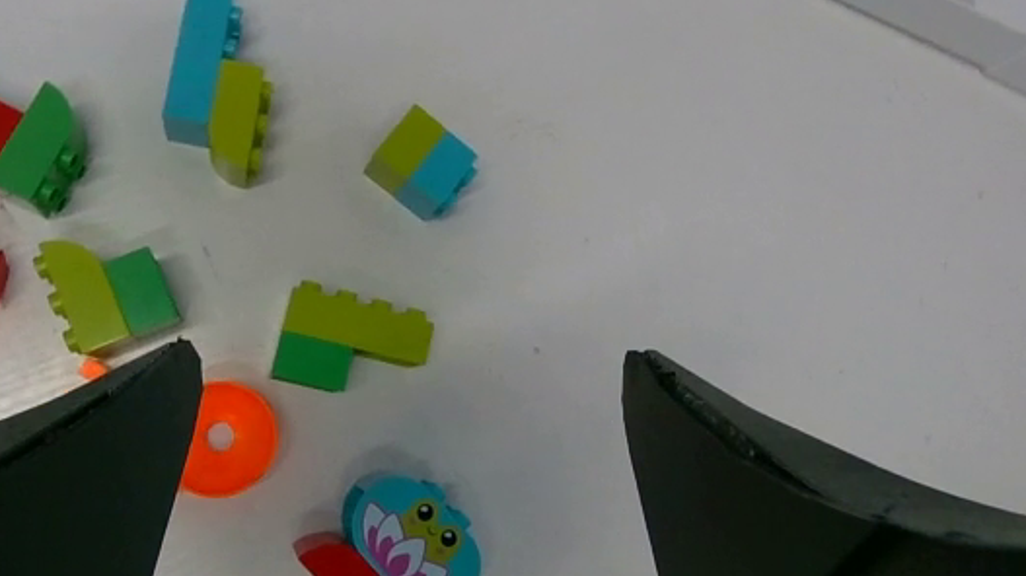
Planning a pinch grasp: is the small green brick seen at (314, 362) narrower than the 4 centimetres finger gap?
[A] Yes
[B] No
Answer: A
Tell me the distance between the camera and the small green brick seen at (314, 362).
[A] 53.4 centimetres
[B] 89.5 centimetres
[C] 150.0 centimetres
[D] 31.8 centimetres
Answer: D
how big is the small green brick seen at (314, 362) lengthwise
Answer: 3.1 centimetres
